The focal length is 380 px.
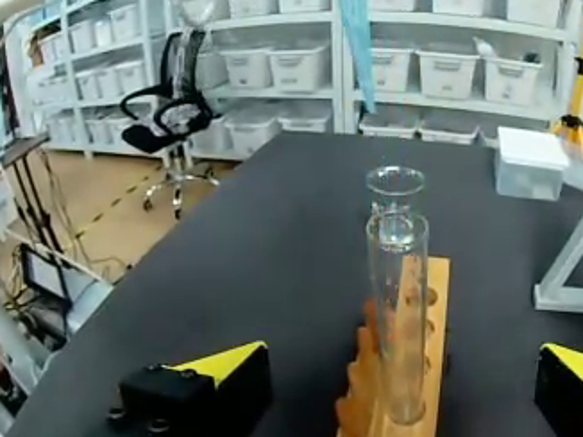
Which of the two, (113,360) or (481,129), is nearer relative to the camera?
(113,360)

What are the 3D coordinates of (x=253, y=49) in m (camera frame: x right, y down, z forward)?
(-0.268, -0.946, 2.013)

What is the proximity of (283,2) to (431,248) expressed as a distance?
1805 millimetres

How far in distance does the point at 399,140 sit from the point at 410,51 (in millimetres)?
1193

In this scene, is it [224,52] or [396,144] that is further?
[224,52]

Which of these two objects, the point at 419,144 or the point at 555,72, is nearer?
the point at 419,144

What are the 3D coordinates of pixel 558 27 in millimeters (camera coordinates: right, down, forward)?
(1282, -1006, 1383)

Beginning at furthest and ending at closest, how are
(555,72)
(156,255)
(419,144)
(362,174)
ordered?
(555,72), (419,144), (362,174), (156,255)

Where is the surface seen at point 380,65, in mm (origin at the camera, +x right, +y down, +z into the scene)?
(402, -755, 1716)

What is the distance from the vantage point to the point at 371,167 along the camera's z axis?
615 mm

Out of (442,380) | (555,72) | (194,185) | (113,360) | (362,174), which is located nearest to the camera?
(442,380)

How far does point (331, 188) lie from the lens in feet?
1.871

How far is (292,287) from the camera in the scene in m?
0.403

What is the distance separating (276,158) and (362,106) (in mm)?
1574

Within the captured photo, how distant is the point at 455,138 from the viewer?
5.788 feet

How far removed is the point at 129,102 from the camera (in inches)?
99.31

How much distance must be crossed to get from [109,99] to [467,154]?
9.458 ft

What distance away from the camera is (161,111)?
174.2 cm

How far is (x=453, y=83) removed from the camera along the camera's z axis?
5.198 feet

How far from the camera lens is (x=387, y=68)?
171.6cm

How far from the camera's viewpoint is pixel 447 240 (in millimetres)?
428

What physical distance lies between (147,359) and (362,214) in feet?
1.069

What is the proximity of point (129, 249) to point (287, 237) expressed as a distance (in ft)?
5.466
